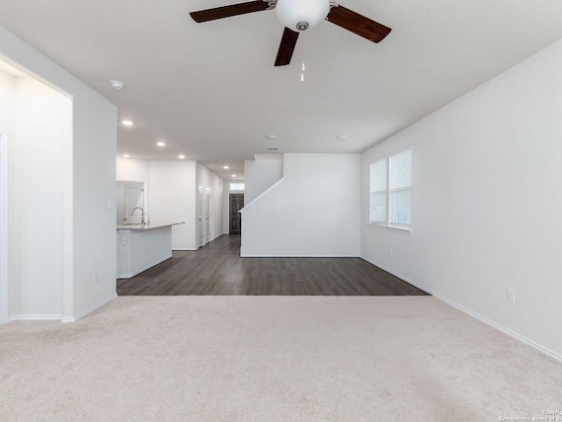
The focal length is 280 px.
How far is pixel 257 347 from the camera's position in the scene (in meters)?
2.46

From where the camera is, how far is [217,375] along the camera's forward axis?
202 centimetres

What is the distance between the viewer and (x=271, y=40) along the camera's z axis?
2.27m

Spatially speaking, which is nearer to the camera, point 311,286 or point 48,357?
point 48,357

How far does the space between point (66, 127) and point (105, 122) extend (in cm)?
64

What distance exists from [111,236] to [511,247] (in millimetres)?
4508

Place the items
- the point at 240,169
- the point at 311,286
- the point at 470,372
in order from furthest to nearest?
the point at 240,169, the point at 311,286, the point at 470,372

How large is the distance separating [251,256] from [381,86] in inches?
193

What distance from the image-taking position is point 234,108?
12.4 ft

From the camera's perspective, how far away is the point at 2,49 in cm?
209

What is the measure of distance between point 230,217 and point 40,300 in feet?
33.2

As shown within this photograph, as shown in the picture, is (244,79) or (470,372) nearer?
(470,372)

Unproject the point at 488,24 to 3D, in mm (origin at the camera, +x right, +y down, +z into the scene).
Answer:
(1500, -1357, 2125)

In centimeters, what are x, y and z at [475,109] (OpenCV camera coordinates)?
(217, -114, 328)

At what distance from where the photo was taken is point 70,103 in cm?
288

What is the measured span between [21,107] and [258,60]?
261 centimetres

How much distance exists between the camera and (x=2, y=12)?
1.92 metres

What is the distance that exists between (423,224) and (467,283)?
111 cm

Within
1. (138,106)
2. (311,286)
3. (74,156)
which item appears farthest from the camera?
(311,286)

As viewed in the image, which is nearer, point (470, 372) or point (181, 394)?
point (181, 394)

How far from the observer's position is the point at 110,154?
3553 mm

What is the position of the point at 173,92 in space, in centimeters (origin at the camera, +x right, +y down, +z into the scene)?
(-127, -139, 325)

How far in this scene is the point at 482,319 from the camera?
10.3 ft
